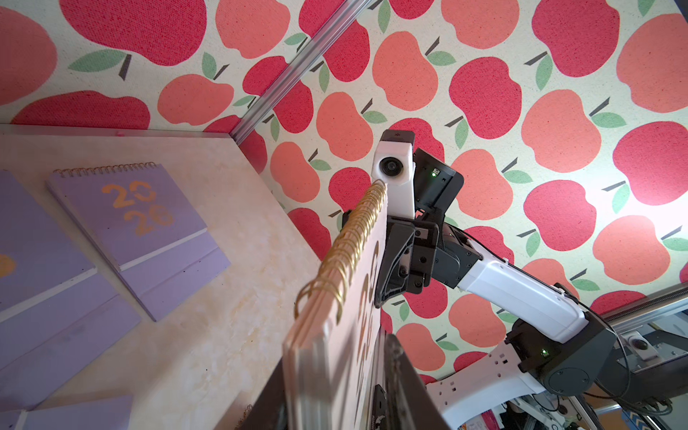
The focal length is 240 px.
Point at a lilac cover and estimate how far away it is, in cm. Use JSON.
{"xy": [80, 190], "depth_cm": 31.0}
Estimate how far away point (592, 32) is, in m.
0.52
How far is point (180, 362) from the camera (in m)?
0.31
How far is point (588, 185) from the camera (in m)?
0.59
